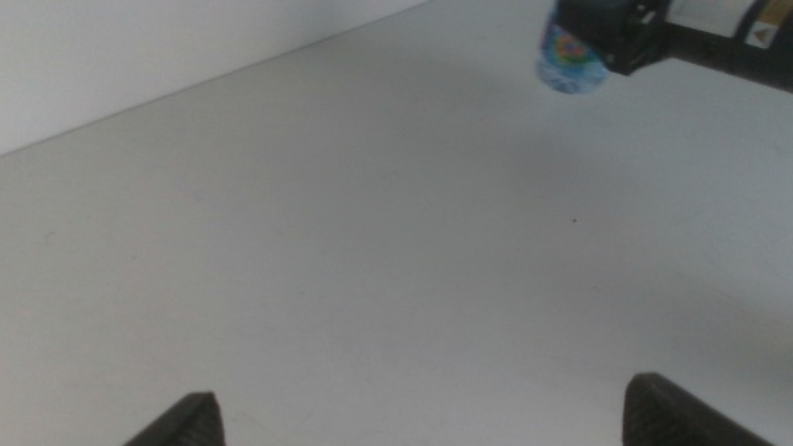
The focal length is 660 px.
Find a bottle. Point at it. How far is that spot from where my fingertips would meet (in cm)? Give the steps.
Where the fingertips would meet: pixel (431, 433), depth ≈ 11.9 cm
Bottle: pixel (572, 71), depth ≈ 50.5 cm
Ahead = object depth − fingertip depth = 50.5 − 11.9 = 38.6 cm
Right of the fingertips ≈ 12.1 cm
Down from the fingertips ≈ -17.6 cm
Straight-line distance = √(ahead² + right² + down²) = √(38.6² + 12.1² + (-17.6)²) = 44.1 cm
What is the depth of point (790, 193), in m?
0.554
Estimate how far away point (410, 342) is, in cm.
45.2
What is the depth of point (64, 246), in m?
0.510
